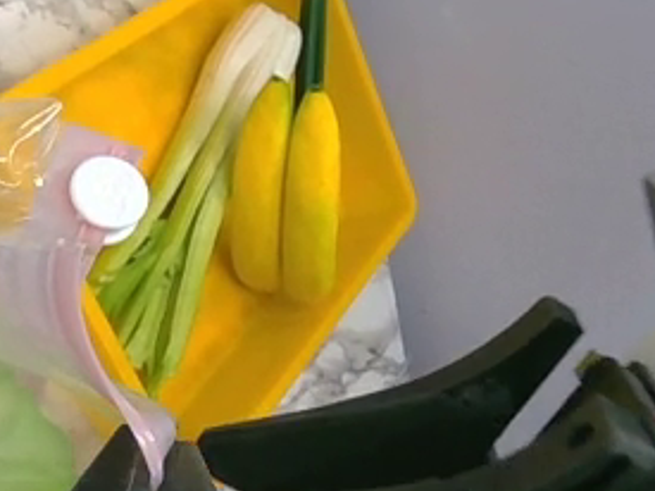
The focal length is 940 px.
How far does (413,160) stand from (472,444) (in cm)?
62.1

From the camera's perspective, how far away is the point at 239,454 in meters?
0.29

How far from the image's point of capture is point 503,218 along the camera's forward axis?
0.85 metres

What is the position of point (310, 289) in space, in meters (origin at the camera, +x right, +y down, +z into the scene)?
(-0.013, 0.031, 0.645)

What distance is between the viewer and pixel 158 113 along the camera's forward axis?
62.2cm

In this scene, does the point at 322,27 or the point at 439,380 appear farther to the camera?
the point at 322,27

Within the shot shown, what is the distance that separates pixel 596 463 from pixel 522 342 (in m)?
0.07

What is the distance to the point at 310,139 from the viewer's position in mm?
599

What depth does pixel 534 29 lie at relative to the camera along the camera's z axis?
82.2cm

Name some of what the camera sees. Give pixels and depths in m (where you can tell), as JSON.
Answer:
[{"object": "yellow tray", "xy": [115, 82], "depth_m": 0.591}, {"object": "pink zipper strip", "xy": [75, 313]}]

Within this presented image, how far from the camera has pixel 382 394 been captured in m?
0.29

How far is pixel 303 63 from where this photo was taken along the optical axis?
2.334ft

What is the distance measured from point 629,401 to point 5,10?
16.60 inches

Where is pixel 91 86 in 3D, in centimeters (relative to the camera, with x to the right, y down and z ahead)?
(-14.6, -9.7, 57.1)

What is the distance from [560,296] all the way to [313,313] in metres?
0.27

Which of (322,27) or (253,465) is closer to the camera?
(253,465)

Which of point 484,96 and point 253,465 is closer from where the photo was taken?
point 253,465

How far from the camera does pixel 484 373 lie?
0.919ft
